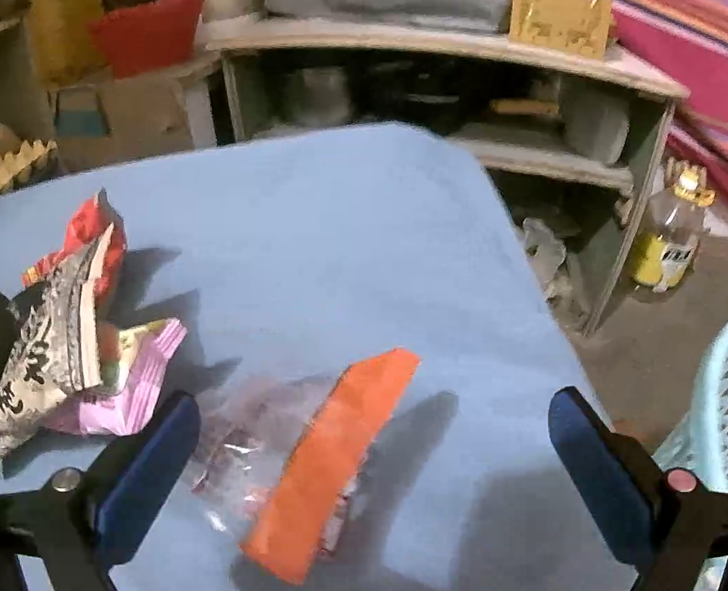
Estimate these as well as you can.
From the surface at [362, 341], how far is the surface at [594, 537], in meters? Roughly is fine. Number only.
0.15
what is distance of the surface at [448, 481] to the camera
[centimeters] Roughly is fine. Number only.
16
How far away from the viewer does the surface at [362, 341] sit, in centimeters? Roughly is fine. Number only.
22
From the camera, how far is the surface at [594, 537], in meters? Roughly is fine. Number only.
0.13
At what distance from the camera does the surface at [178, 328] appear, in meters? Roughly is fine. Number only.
0.18
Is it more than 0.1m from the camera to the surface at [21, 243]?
Yes
